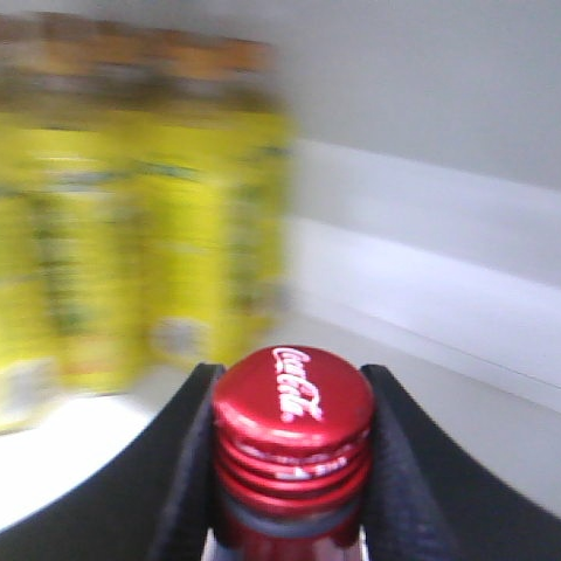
Q: Let me know the depth of the red cap at (295, 406). [cm]
A: 7.9 cm
Q: Edge to edge, how wide is the red cap at (295, 406)? [cm]
A: 2.1 cm
